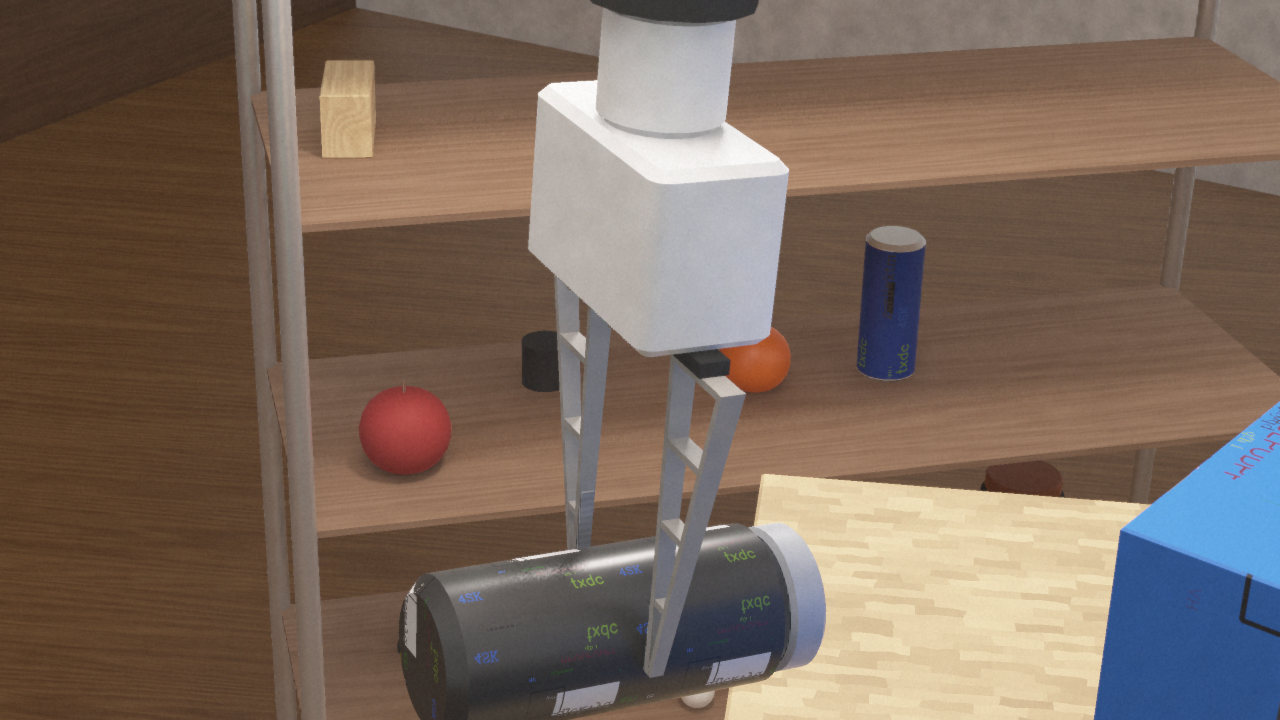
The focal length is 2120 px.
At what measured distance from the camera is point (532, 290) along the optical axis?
3.37 metres

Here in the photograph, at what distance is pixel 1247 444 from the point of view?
2.115 ft

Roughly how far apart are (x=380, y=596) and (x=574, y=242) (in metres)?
1.39

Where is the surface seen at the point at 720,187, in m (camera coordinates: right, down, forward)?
(0.025, -0.054, 0.660)

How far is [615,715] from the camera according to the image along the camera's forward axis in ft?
6.17

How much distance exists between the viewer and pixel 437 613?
28.71 inches

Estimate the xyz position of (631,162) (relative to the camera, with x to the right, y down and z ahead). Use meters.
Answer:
(-0.003, -0.062, 0.665)

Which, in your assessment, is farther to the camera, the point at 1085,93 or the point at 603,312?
the point at 1085,93

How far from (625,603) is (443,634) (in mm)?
67

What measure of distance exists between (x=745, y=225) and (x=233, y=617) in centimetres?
192.4

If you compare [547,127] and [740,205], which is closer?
[740,205]

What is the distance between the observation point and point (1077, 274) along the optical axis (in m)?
3.47

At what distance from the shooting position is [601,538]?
8.779 ft

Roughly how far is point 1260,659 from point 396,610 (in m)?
1.51

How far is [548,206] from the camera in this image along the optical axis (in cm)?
72.6

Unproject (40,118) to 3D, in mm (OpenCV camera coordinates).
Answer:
(-1127, -454, 3988)

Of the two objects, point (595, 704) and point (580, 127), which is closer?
point (580, 127)

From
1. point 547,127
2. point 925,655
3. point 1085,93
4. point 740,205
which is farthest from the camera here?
point 1085,93

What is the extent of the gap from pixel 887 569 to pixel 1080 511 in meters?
0.14

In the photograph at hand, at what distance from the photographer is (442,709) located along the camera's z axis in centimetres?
73.1

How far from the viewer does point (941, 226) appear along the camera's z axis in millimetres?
3650

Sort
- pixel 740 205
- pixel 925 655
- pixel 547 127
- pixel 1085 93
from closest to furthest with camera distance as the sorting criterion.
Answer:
1. pixel 740 205
2. pixel 547 127
3. pixel 925 655
4. pixel 1085 93

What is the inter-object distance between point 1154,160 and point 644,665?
3.526ft
